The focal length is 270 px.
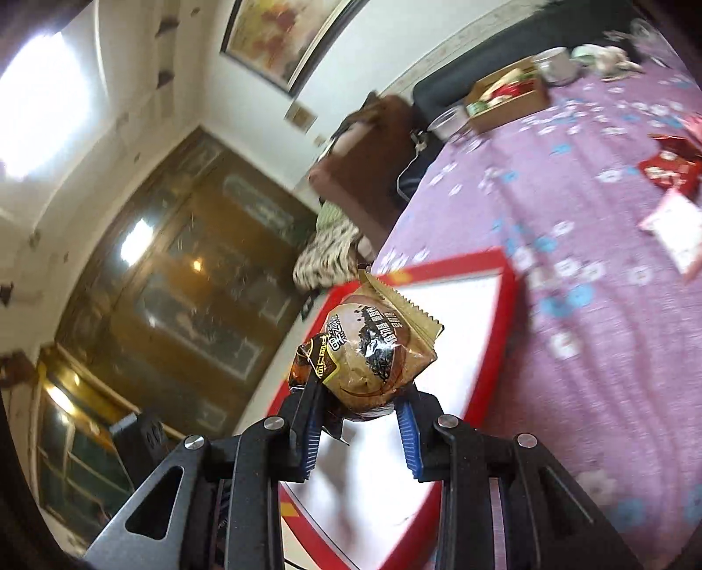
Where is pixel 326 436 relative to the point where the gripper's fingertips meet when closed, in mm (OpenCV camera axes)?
(-32, 97, 113)

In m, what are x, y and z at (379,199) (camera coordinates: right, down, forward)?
(0.112, -0.545, 1.368)

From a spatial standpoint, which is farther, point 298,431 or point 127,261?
point 127,261

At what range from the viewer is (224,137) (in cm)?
271.1

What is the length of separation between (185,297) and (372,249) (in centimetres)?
216.3

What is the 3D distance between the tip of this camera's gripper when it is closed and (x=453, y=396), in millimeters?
81

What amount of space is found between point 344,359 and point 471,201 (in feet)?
0.969

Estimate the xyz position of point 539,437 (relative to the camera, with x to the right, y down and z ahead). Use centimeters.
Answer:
(10.1, 7.6, 11.1)

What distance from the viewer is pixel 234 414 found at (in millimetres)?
2714

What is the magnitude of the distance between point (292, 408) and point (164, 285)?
3.109m

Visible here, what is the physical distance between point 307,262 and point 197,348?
1558mm

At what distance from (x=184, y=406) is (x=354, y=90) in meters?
3.499

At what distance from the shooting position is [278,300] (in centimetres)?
305.6

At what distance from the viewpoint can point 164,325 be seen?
2.376m

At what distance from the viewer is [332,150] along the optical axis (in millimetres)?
1238

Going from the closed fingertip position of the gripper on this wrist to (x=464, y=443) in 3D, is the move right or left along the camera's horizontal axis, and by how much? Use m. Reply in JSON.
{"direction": "right", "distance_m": 0.029}

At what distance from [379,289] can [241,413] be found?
3250 millimetres

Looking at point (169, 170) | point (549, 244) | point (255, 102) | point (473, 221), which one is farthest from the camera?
point (169, 170)

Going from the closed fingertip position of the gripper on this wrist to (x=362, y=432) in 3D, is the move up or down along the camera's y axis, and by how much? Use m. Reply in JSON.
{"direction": "down", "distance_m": 0.075}

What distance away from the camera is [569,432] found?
0.323ft

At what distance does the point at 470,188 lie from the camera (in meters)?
0.319

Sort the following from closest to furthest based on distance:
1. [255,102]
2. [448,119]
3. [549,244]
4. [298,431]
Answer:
[298,431] → [549,244] → [448,119] → [255,102]

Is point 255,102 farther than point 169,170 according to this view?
No

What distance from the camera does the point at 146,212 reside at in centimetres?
224.1

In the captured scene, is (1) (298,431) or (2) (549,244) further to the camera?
(2) (549,244)

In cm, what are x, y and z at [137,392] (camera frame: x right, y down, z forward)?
(-249.2, 102.4, 216.1)

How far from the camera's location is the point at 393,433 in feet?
0.618
